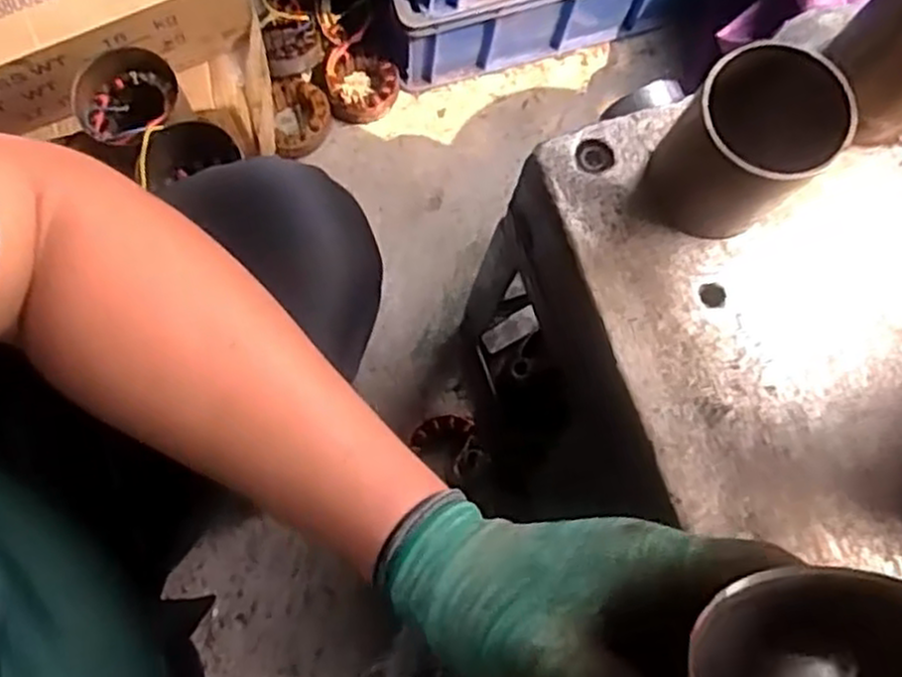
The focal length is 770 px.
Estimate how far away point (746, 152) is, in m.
0.367
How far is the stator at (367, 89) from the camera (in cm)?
92.1
